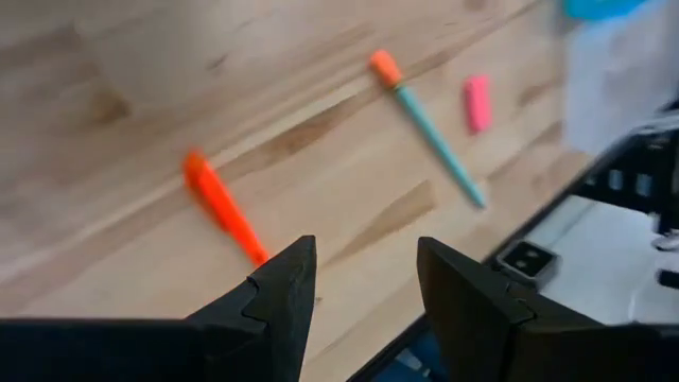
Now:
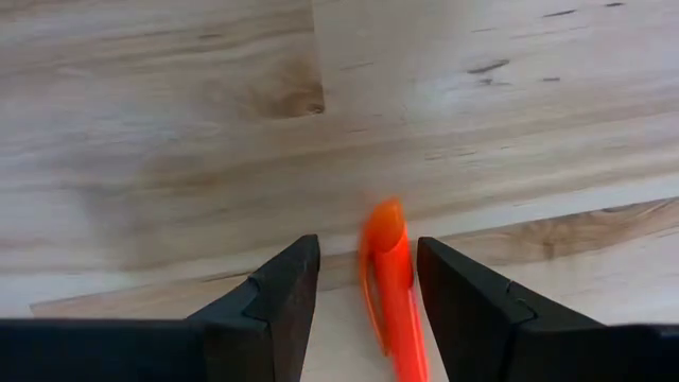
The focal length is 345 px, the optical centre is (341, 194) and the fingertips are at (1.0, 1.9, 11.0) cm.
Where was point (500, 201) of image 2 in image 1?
[253, 131]
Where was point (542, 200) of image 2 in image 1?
[276, 123]
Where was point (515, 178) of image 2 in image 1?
[257, 117]
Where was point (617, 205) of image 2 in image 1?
[315, 114]
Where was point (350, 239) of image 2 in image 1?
[178, 179]
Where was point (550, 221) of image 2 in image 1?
[285, 133]
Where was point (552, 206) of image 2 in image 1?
[282, 125]
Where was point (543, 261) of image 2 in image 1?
[291, 155]
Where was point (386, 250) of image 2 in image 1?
[202, 179]
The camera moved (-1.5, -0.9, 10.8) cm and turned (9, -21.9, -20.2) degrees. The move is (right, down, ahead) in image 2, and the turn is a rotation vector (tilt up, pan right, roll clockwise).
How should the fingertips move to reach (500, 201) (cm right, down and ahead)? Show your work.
Same point in image 1: (253, 131)
Lens distortion: small
Without the rotation = (253, 131) rotated by (-9, 21.9, 20.2) degrees = (402, 183)
Parallax in x = 402 - 500 = -98 px
Pixels from centre = 402 - 341 = 61 px
Depth = (focal length * move right - pixels from centre * move ahead) / parallax = (345 * (-1.5) - 61 * 10.8) / (-98) = (-517.5 - 658.8) / (-98) = -1176.3 / (-98) = 12.0 cm
Right of the camera = (x - centre x) * depth / focal length = (500 - 341) * 12.0 / 345 = 5.5 cm
Down from the camera = (y - centre y) * depth / focal length = (201 - 194) * 12.0 / 345 = 0.2 cm
Offset = (right, down, depth) - fingertips = (5.5, 0.2, 12.0) - (1.0, 1.9, 11.0) = (4.5, -1.7, 1.0) cm
Is that point where the fingertips would close? no
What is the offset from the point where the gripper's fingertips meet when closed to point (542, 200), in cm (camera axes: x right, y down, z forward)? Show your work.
Same point in image 1: (276, 123)
Lens distortion: small
Without the rotation = (276, 123) rotated by (-9, 21.9, 20.2) degrees = (426, 183)
Parallax in x = 426 - 542 = -116 px
Pixels from centre = 426 - 341 = 85 px
Depth = (focal length * move right - pixels from centre * move ahead) / parallax = (345 * (-1.5) - 85 * 10.8) / (-116) = (-517.5 - 918) / (-116) = -1435.5 / (-116) = 12.4 cm
Right of the camera = (x - centre x) * depth / focal length = (542 - 341) * 12.4 / 345 = 7.2 cm
Down from the camera = (y - centre y) * depth / focal length = (200 - 194) * 12.4 / 345 = 0.2 cm
Offset = (right, down, depth) - fingertips = (7.2, 0.2, 12.4) - (1.0, 1.9, 11.0) = (6.2, -1.7, 1.4) cm
Is that point where the fingertips would close? no
